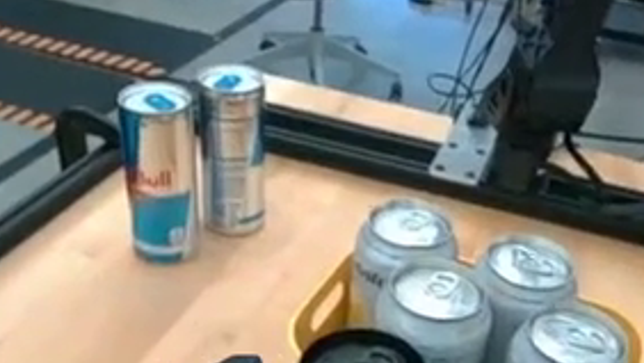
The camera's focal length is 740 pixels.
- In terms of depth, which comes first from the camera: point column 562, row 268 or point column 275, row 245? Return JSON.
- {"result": "point column 562, row 268"}
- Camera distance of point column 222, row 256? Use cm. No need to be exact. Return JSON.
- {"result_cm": 63}
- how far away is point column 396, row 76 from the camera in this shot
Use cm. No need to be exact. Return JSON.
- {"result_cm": 305}
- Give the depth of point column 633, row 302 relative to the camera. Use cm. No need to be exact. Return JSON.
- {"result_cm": 60}
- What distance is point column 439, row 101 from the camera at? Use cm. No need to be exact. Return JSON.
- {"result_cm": 290}
